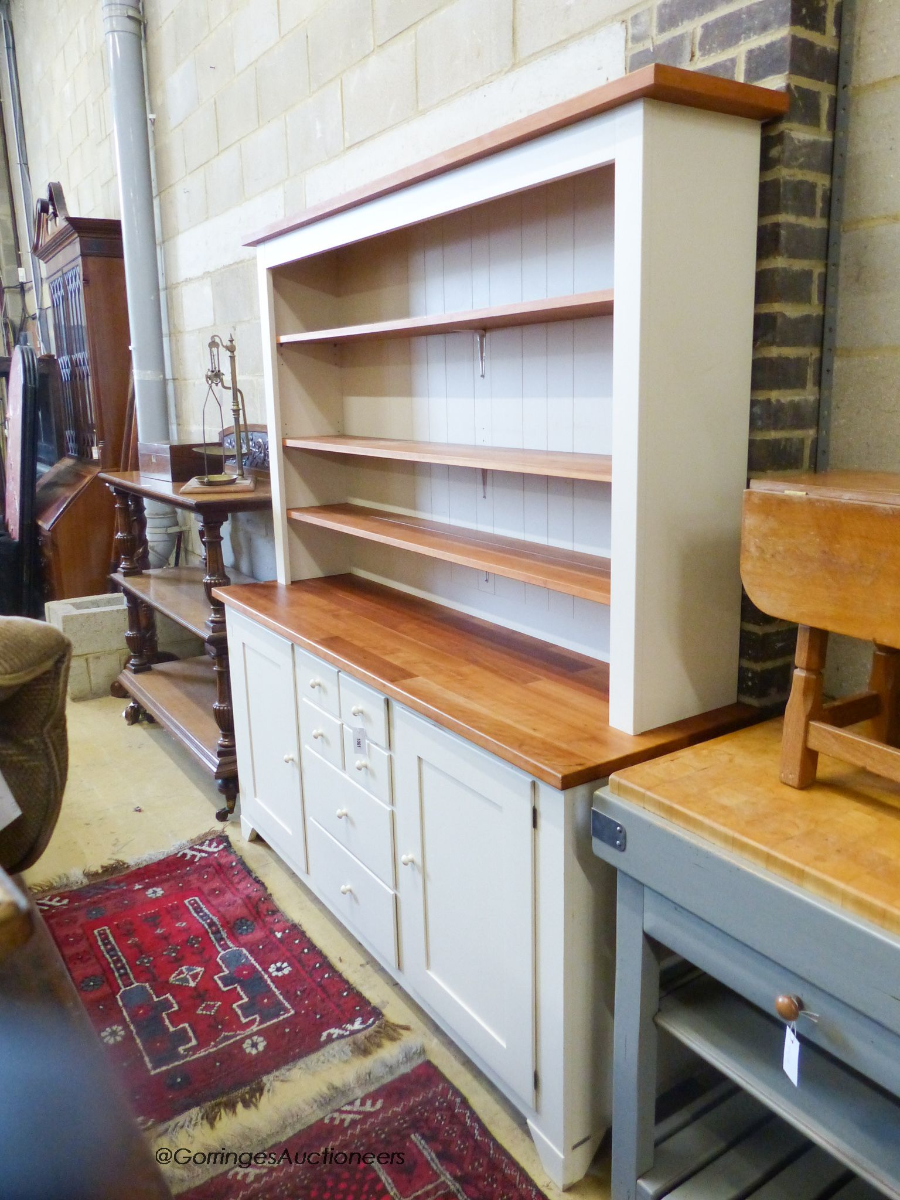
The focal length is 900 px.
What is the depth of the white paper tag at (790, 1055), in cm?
116.8
